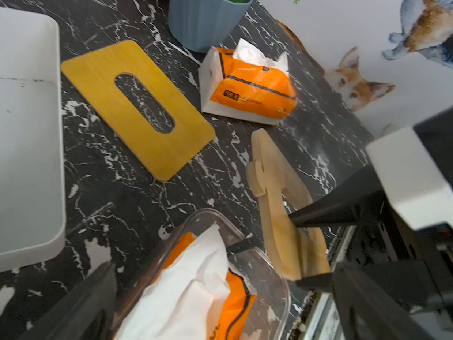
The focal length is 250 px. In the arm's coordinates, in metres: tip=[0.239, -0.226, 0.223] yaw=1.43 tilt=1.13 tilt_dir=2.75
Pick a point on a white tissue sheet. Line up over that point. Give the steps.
White tissue sheet: pixel (171, 317)
Spot straight below the gripper: (159, 292)
Gap right in the picture ≈ 0.014 m
Gap up in the picture ≈ -0.014 m
Picture right, in the arm's axes = (cos(yaw), sin(yaw)) = (cos(1.43), sin(1.43)) = (0.140, 0.990)
Picture up, in the arm's axes = (-sin(yaw), cos(yaw)) = (-0.990, 0.140)
Move = gap right × picture right + gap up × picture up = 0.014 × (0.140, 0.990) + (-0.014) × (-0.990, 0.140) = (0.016, 0.012) m
New position = tip + move = (0.239, -0.226) + (0.016, 0.012) = (0.255, -0.214) m
Length of the move = √(0.016² + 0.012²) = 0.02000 m
Lined up before the move (within 0.02 m)? 0.02000 ≥ 0.02, so no
